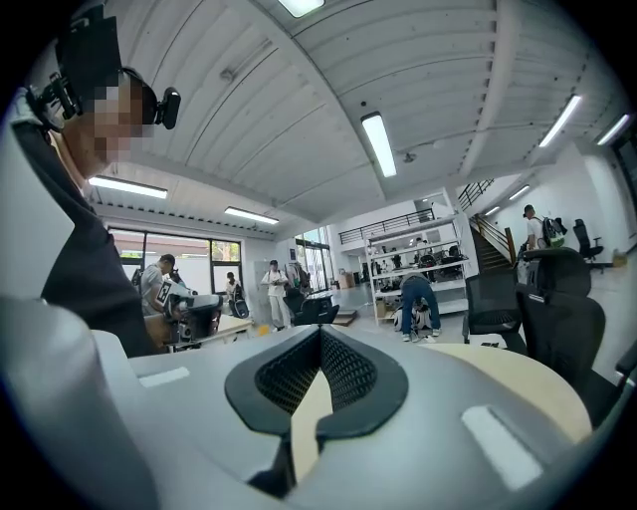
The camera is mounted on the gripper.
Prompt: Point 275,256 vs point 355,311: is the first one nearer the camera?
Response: No.

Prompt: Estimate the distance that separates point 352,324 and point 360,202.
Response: 2.97 metres.

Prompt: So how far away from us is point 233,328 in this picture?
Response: 1.53 metres.

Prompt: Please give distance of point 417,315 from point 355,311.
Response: 1.77 metres.

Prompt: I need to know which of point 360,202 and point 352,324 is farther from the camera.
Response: Point 360,202.

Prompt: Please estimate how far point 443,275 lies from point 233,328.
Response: 7.18 metres.

